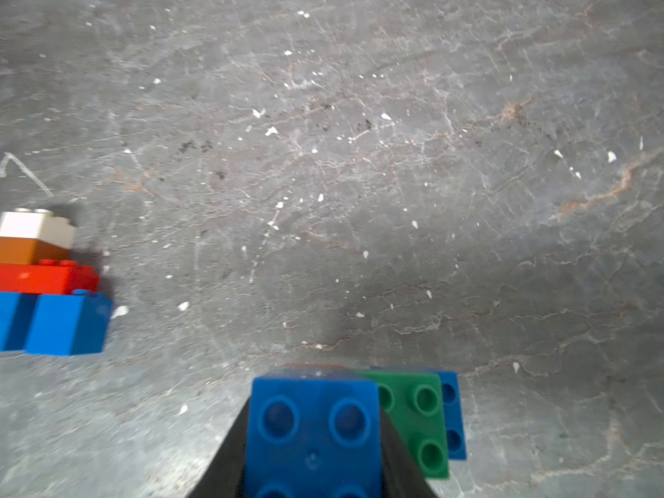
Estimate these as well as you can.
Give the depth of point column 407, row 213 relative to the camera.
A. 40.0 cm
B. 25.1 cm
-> B
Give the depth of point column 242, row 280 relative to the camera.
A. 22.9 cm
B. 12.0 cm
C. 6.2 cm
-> A
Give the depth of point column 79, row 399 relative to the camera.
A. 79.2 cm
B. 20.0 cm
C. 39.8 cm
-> B
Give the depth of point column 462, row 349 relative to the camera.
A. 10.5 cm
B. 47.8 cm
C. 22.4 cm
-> C
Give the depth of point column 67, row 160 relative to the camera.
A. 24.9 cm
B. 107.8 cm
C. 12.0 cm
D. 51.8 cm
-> A
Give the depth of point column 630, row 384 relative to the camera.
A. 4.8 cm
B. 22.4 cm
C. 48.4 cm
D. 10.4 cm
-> B
